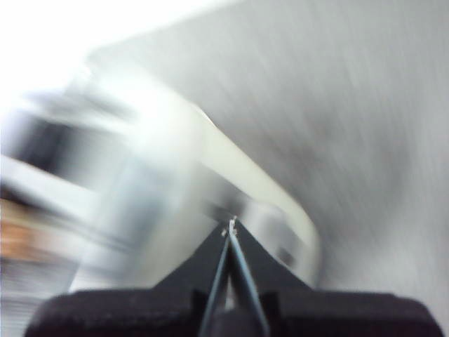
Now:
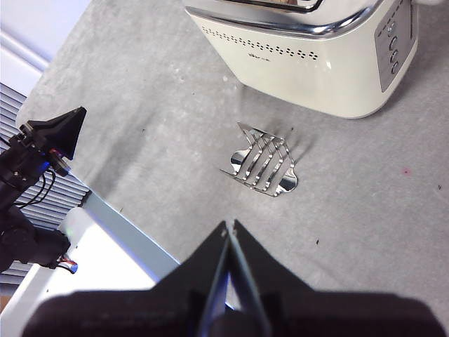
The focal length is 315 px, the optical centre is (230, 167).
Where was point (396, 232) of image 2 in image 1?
out of view
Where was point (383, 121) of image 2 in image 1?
out of view
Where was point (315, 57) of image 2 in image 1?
out of view
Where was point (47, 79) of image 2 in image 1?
out of view
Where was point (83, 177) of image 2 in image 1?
out of view
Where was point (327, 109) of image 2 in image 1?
out of view
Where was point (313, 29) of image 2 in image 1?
out of view
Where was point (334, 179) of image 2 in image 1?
out of view
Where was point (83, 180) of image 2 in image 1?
out of view
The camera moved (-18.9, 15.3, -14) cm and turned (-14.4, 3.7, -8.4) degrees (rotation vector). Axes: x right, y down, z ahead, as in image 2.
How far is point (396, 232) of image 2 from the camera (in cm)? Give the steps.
Match in image 1: out of view, so can't triangulate
Depth by eye: about 35.8 cm
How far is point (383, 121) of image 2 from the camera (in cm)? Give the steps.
Match in image 1: out of view, so can't triangulate
Depth by eye: about 40.7 cm
